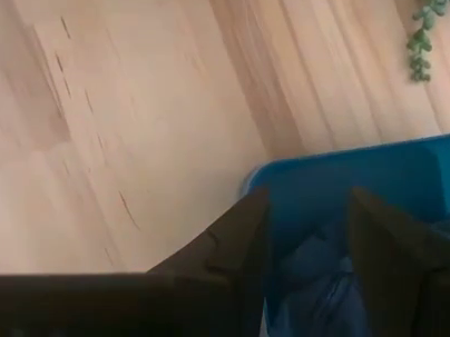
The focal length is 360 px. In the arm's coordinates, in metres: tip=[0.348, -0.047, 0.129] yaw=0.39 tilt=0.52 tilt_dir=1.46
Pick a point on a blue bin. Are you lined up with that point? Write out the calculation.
Blue bin: pixel (392, 187)
Going straight down, the gripper lands at: (240, 183)
Error right in the image ~ 0.120 m
Error up in the image ~ -0.004 m
Image right, in the arm's axes = (cos(yaw), sin(yaw)) = (cos(0.39), sin(0.39)) = (0.925, 0.380)
Image up, in the arm's axes = (-sin(yaw), cos(yaw)) = (-0.380, 0.925)
Move = error right * image right + error up * image up = 0.120 * (0.925, 0.380) + (-0.004) * (-0.380, 0.925) = (0.113, 0.042) m
New position = tip + move = (0.348, -0.047) + (0.113, 0.042) = (0.461, -0.005) m
Length of the move = sqrt(0.113**2 + 0.042**2) = 0.121 m
Lined up (within 0.02 m)? 0.121 >= 0.02, so no
